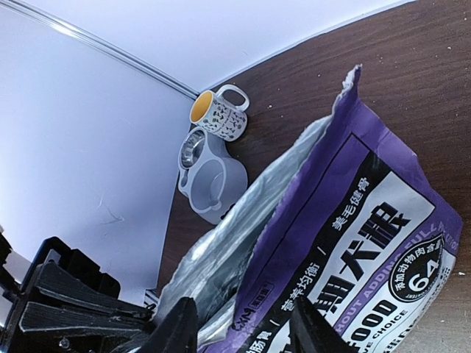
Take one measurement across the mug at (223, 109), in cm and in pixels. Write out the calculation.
Physical span: about 13.5 cm
Endpoints: (198, 97), (247, 121)
Span in the image = sqrt((247 - 198)^2 + (121 - 97)^2) = 55 px
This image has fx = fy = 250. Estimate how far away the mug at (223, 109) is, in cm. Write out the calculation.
Distance from the camera = focal length * physical span / span in the image = 250 * 13.5 / 55 = 61.4 cm
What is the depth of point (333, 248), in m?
0.133
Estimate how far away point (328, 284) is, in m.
0.142
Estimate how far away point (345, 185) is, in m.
0.117
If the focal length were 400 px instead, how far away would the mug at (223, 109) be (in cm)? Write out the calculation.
Distance from the camera = focal length * physical span / span in the image = 400 * 13.5 / 55 = 98.2 cm
